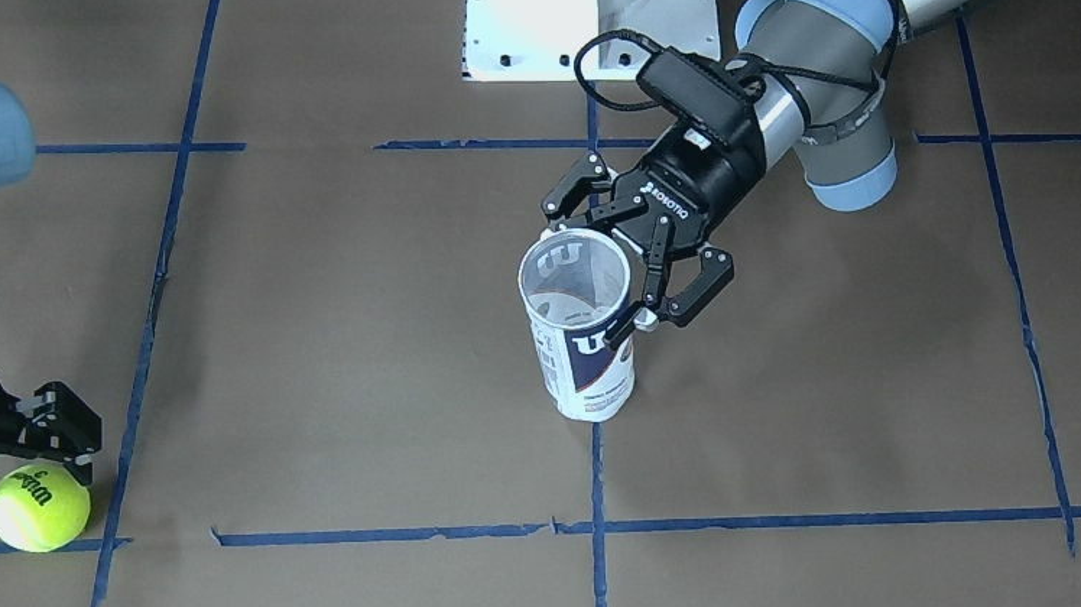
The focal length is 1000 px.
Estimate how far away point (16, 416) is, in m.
0.697
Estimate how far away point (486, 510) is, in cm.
83.6
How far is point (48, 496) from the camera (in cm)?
76.5
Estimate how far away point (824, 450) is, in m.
0.874
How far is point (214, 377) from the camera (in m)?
0.875
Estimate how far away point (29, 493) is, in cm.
75.9
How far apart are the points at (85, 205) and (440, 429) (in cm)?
41.5
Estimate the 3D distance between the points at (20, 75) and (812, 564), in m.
0.910
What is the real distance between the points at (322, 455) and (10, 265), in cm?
35.5
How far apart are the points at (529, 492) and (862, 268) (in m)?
0.382
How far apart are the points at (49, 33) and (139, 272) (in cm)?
31.3
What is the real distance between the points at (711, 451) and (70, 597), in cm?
52.9
